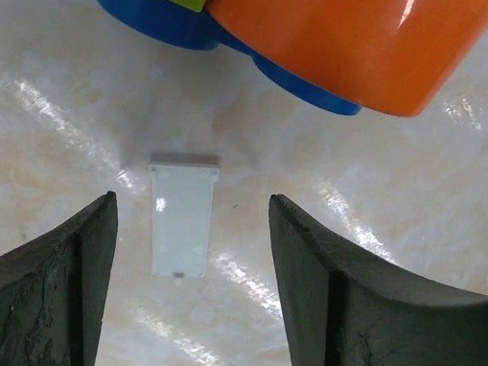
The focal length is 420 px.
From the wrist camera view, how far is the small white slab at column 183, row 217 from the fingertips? 1.1 inches
